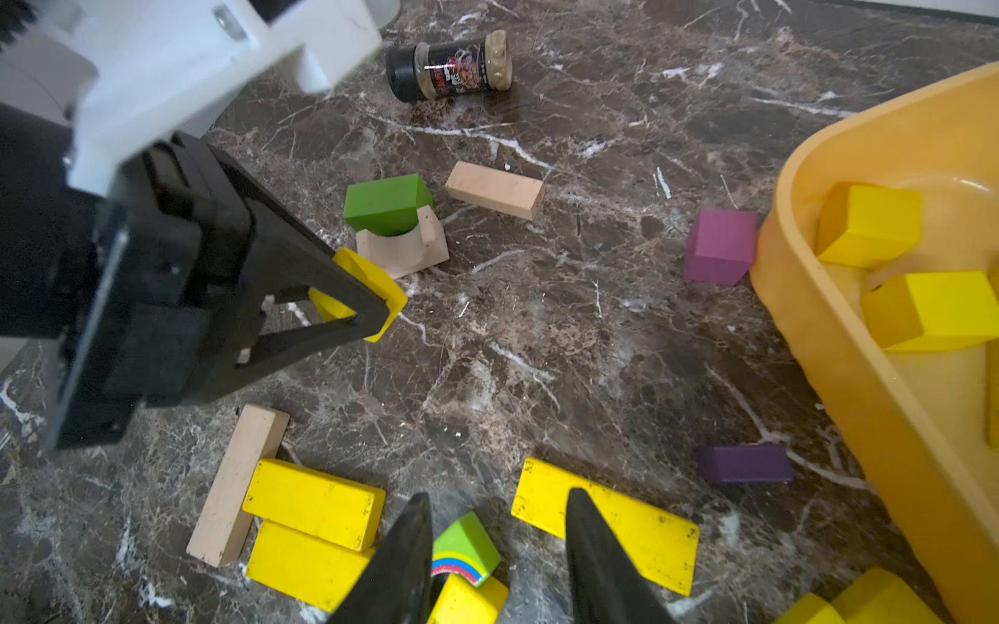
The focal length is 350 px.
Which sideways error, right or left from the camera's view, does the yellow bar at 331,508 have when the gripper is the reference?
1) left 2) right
1
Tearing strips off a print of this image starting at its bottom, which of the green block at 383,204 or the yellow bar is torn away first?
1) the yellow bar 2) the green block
1
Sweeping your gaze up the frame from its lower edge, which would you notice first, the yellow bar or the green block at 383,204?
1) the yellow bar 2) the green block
1
